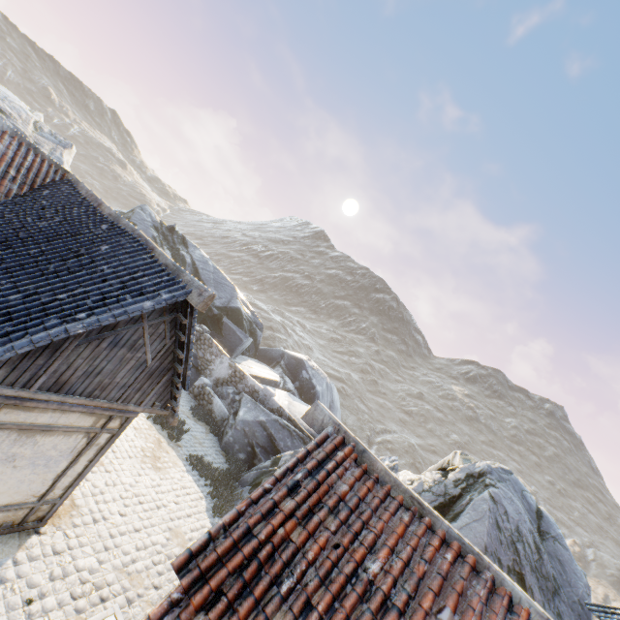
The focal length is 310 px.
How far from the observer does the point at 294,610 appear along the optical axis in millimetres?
3037

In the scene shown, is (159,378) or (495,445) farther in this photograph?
(495,445)

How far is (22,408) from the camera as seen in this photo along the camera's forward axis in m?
5.04

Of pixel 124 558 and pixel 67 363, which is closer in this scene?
pixel 67 363

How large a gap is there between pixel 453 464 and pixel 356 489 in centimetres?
885

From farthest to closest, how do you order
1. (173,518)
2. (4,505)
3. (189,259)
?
(189,259), (173,518), (4,505)

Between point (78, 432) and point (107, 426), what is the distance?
0.51 meters

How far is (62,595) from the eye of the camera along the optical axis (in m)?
5.80

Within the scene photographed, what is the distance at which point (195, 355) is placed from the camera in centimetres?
1973

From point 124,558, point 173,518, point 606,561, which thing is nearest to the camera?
point 124,558

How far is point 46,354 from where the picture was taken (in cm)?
490

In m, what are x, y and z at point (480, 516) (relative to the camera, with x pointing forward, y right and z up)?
(8.91, 4.88, -5.94)

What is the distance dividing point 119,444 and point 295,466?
9141 millimetres

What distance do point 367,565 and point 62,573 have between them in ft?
21.5

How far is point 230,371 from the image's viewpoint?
18812 millimetres

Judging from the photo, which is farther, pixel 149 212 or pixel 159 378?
pixel 149 212

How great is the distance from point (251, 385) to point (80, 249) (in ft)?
43.2

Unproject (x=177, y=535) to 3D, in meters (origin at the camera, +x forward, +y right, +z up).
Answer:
(8.84, -3.77, -6.43)

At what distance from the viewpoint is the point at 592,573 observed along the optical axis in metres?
43.2

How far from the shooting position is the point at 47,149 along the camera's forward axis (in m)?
20.4

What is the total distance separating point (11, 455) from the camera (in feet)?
17.4

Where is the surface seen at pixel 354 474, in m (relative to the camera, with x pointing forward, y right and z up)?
(4.23, 0.60, -2.24)

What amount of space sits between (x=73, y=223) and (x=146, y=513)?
7951mm
